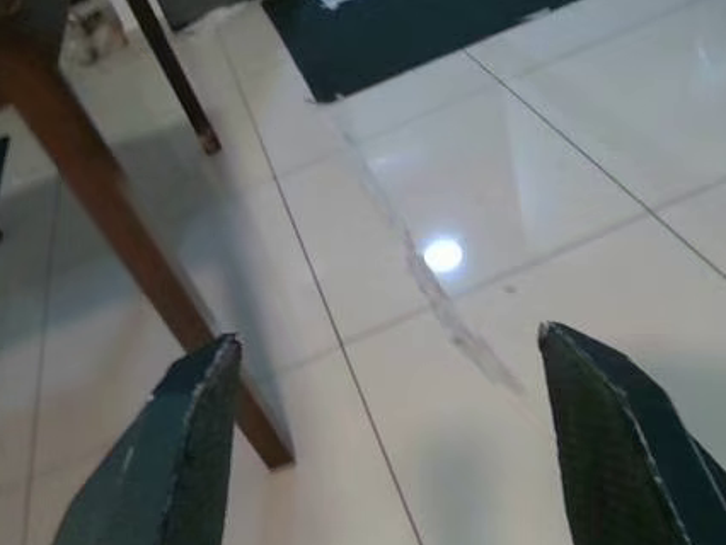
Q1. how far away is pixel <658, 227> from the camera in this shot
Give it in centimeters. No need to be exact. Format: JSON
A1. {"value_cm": 110}

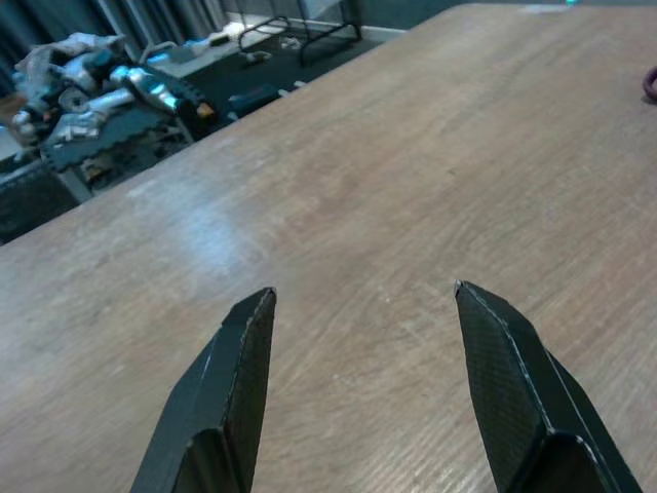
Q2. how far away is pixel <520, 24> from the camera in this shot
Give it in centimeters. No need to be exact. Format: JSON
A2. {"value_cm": 47}

